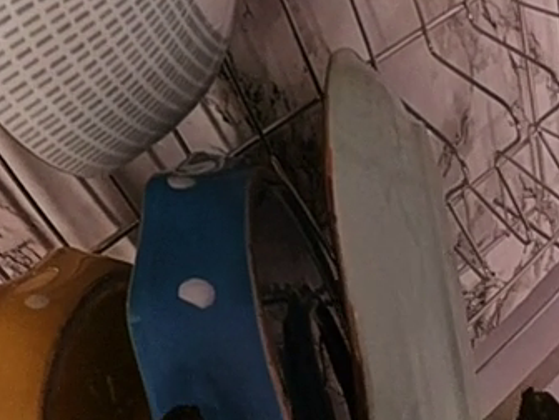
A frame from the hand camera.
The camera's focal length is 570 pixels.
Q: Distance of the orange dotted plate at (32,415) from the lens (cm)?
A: 12.4 centimetres
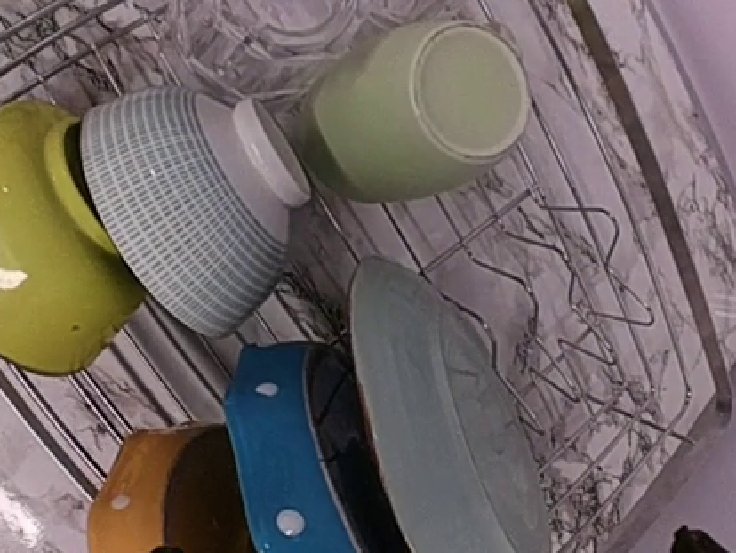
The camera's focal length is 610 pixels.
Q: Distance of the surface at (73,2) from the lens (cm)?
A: 27.4 centimetres
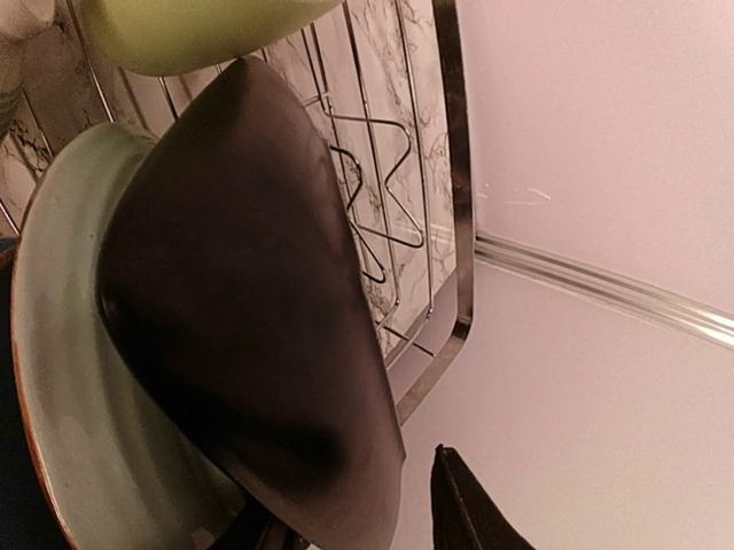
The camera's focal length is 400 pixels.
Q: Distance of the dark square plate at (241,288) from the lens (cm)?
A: 6.6 centimetres
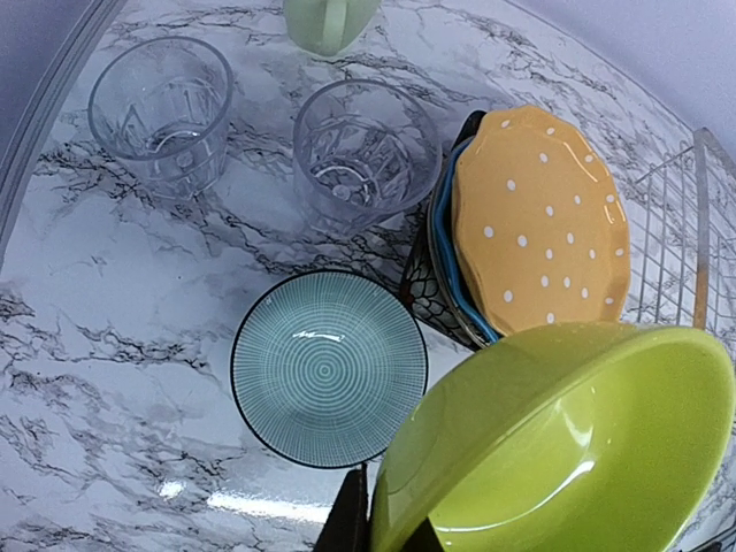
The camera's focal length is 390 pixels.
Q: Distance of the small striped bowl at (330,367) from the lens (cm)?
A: 25.4 centimetres
